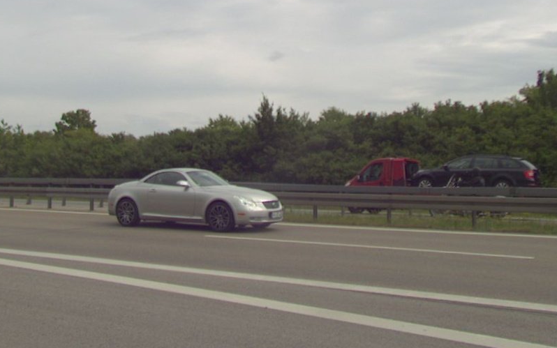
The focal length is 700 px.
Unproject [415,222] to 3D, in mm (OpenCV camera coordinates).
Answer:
(3424, 1191, 18149)

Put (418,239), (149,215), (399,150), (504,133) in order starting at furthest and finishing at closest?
(399,150) > (504,133) > (149,215) > (418,239)

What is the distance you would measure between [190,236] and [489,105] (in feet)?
89.1

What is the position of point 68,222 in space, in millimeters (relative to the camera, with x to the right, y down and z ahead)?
(-5558, 1255, 18017)

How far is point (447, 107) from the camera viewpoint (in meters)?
40.8

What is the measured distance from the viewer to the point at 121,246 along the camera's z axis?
12.2 m

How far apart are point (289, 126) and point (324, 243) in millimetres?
28957

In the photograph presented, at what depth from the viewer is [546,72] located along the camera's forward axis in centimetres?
3803

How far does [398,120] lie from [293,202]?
19.0 meters

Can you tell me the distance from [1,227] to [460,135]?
26.3 m

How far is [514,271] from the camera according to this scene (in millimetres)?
9598

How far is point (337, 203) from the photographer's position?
58.0 ft

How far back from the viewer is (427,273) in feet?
30.7

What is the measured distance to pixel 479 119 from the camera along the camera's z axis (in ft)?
124

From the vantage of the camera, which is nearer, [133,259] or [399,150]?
[133,259]

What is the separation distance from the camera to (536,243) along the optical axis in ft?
43.9

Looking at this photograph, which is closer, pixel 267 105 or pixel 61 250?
pixel 61 250

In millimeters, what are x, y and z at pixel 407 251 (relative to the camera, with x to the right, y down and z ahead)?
(2069, 1218, 11637)

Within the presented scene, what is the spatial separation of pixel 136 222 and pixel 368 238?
17.5 feet

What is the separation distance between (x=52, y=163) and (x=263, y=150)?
18551mm

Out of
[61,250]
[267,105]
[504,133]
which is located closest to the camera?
[61,250]

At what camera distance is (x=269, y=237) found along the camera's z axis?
14.2m

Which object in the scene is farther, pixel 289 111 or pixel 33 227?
pixel 289 111
